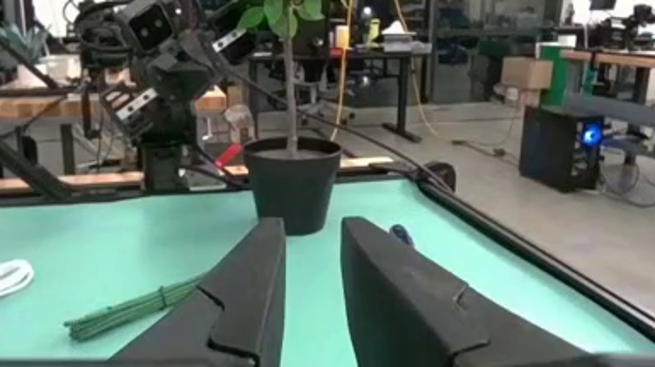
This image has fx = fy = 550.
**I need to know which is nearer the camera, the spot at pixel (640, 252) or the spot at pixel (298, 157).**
spot at pixel (298, 157)

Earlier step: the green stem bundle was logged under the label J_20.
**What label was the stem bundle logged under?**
The stem bundle was logged under the label J_20.

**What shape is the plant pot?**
round, tapering towards the bottom

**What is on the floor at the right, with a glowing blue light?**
a black computer tower

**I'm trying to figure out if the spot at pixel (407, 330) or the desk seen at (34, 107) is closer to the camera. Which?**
spot at pixel (407, 330)

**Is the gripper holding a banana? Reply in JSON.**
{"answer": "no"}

